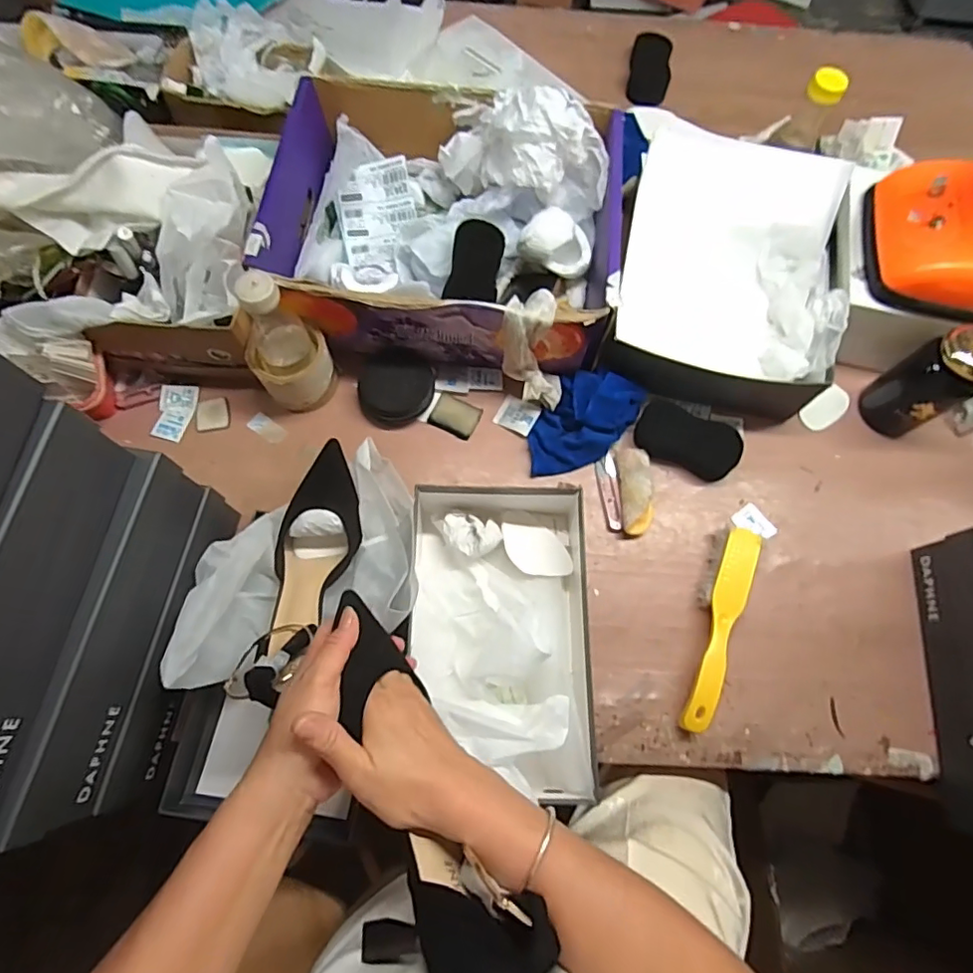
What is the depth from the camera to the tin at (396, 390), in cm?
69.1
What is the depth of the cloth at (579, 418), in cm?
67.5
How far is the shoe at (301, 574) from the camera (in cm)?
55.7
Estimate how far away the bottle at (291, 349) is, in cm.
61.9
